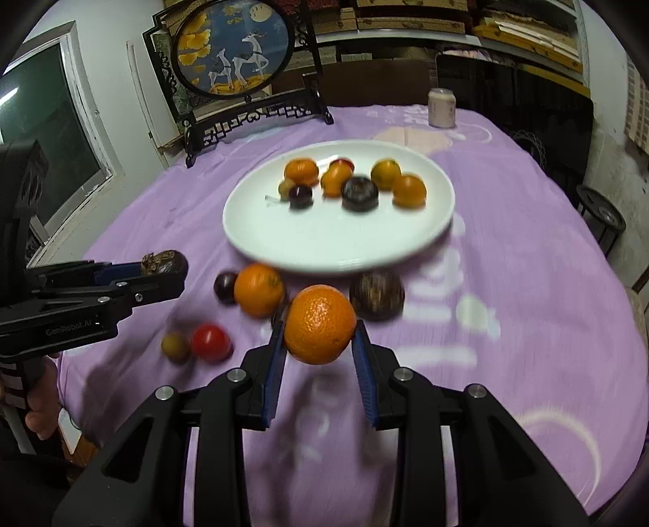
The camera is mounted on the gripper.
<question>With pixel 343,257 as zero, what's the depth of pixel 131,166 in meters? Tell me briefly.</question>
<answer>Around 0.822 meters deeper.</answer>
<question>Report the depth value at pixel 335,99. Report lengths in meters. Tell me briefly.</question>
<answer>It's about 1.075 meters away.</answer>
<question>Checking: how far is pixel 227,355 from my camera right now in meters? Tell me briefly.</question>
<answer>I'd say 0.178 meters.</answer>
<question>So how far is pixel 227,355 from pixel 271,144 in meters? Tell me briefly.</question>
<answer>Somewhere around 0.464 meters.</answer>
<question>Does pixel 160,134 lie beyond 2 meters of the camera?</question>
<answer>no</answer>
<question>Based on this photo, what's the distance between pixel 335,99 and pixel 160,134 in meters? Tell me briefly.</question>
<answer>About 1.084 meters apart.</answer>
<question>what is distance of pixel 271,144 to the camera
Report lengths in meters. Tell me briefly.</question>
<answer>It's 0.497 meters away.</answer>
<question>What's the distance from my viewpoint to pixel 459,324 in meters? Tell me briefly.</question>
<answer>It's 0.160 meters away.</answer>
